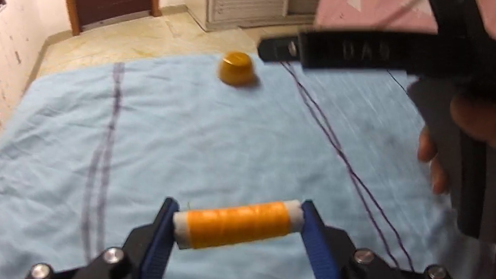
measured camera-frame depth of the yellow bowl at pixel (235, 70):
268 mm
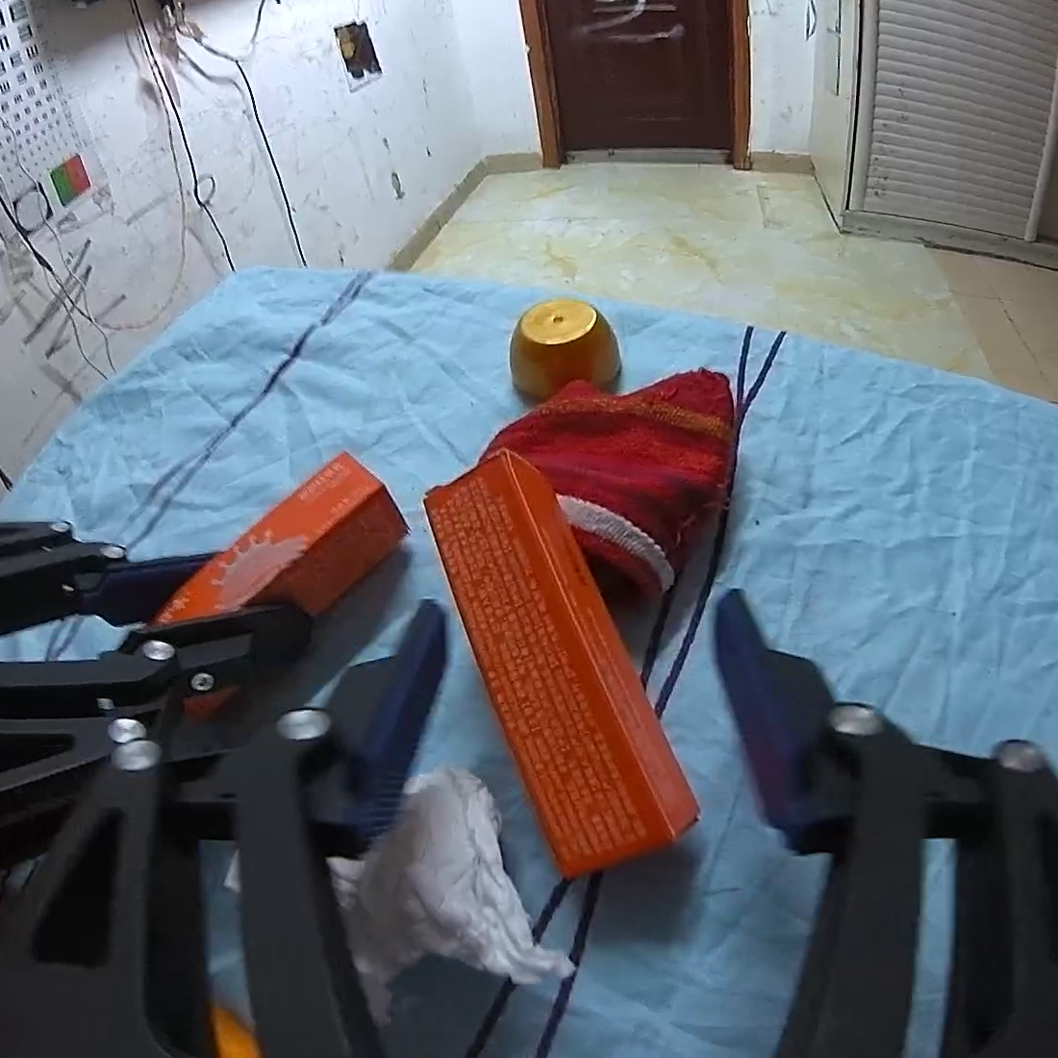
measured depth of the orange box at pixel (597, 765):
100 mm
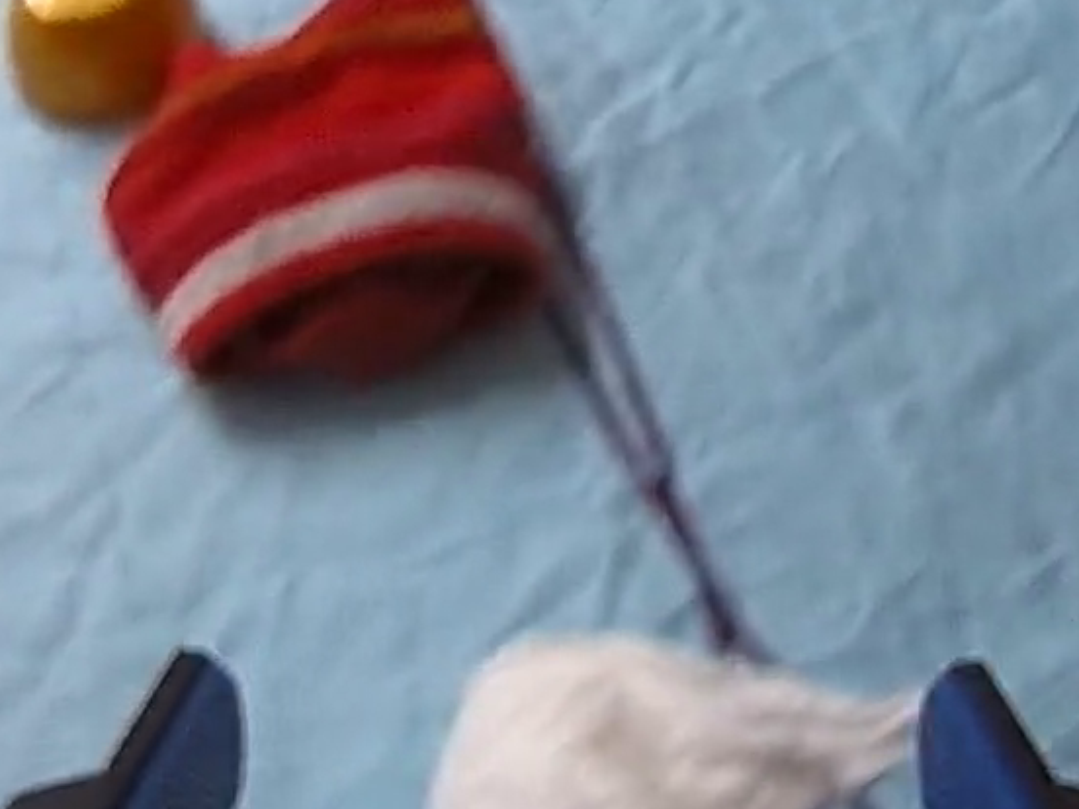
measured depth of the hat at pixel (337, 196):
178 mm
